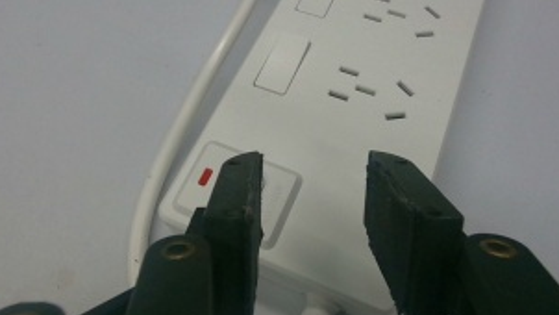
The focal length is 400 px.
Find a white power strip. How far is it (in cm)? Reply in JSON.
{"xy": [369, 58], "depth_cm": 16.5}
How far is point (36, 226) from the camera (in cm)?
16.3
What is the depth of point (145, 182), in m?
0.16
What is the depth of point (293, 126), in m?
0.15
